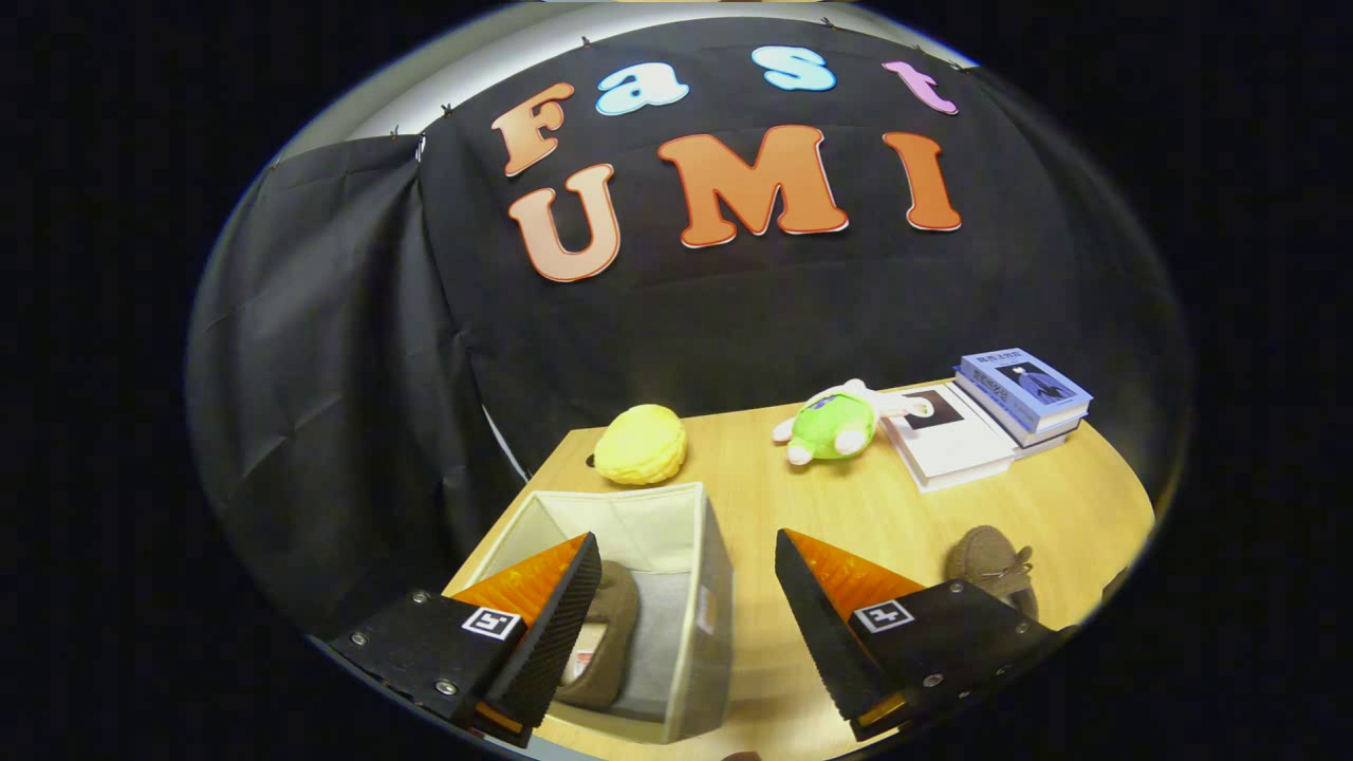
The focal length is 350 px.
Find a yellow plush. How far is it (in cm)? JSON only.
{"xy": [640, 445], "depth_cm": 53.5}
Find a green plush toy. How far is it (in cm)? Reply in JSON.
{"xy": [836, 426], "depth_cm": 44.5}
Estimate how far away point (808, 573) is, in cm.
10.2
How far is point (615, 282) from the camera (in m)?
0.761
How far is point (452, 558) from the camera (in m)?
0.772
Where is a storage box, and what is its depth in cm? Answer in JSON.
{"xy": [677, 593], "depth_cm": 33.3}
